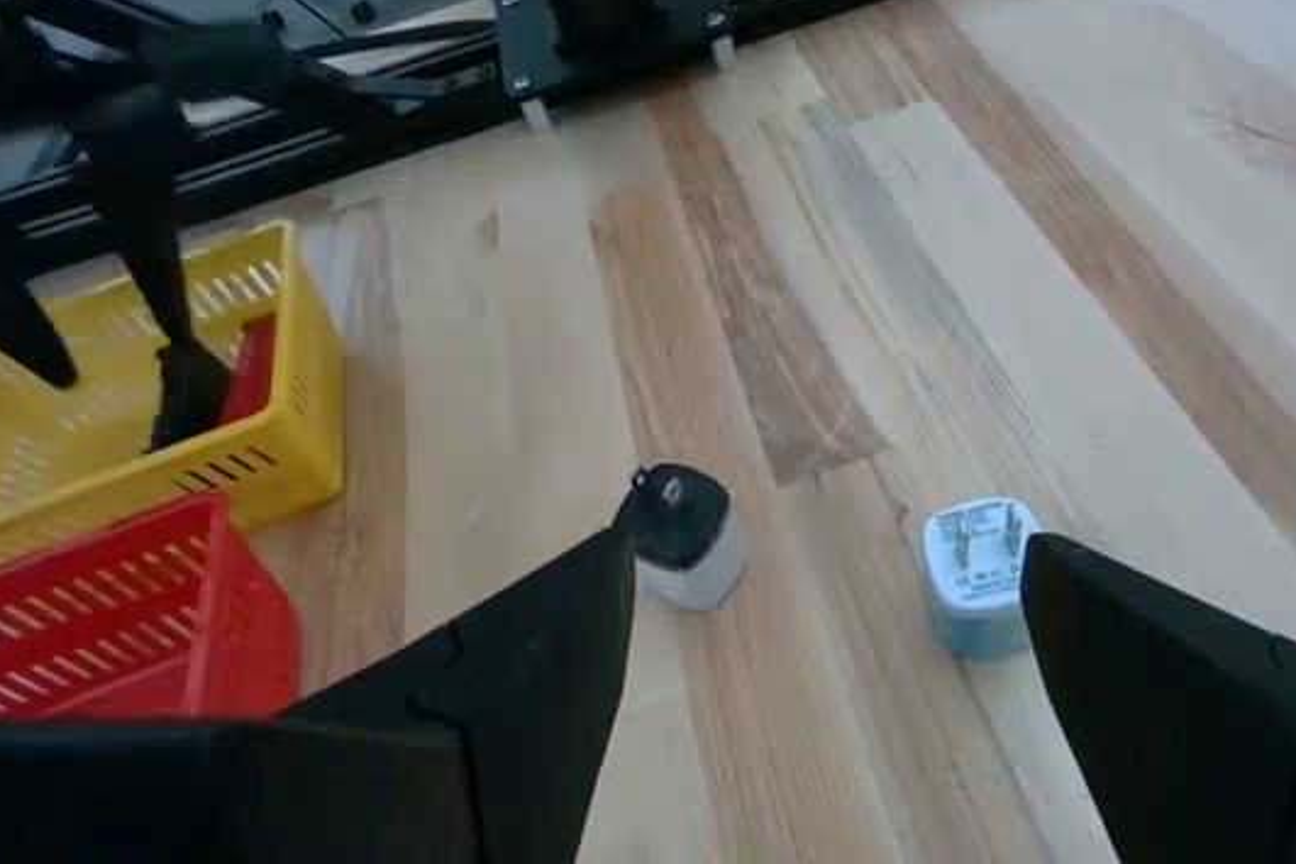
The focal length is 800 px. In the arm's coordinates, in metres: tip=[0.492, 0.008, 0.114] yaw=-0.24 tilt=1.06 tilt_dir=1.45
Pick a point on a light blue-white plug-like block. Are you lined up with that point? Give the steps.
Light blue-white plug-like block: pixel (975, 572)
Going straight down, the gripper lands at: (898, 800)
Offset right in the image ≈ 0.025 m
Offset up in the image ≈ 0.043 m
Image right, in the arm's axes = (cos(yaw), sin(yaw)) = (cos(-0.24), sin(-0.24)) = (0.971, -0.238)
Image up, in the arm's axes = (-sin(yaw), cos(yaw)) = (0.238, 0.971)
Move = offset right · image right + offset up · image up = 0.025 · (0.971, -0.238) + 0.043 · (0.238, 0.971) = (0.035, 0.036) m
Target = tip + move = (0.492, 0.008) + (0.035, 0.036) = (0.527, 0.044) m
Length of the move = √(0.035² + 0.036²) = 0.050 m
Lined up (within 0.02 m)? 0.050 ≥ 0.02, so no
